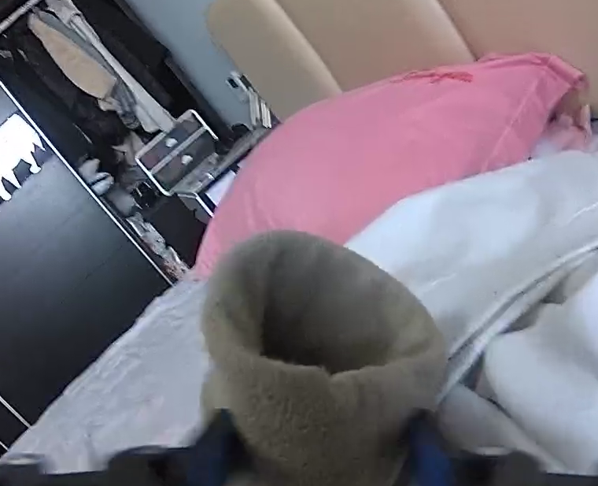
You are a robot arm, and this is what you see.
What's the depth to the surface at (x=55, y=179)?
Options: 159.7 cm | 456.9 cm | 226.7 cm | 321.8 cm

226.7 cm

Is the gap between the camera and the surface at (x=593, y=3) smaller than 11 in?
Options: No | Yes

No

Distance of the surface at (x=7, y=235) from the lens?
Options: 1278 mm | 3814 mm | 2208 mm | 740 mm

2208 mm

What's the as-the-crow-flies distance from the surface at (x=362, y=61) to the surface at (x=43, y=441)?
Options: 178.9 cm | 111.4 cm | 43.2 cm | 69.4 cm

111.4 cm

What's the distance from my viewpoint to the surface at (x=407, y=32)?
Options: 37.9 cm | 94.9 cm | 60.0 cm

94.9 cm

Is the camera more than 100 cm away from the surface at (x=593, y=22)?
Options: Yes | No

No

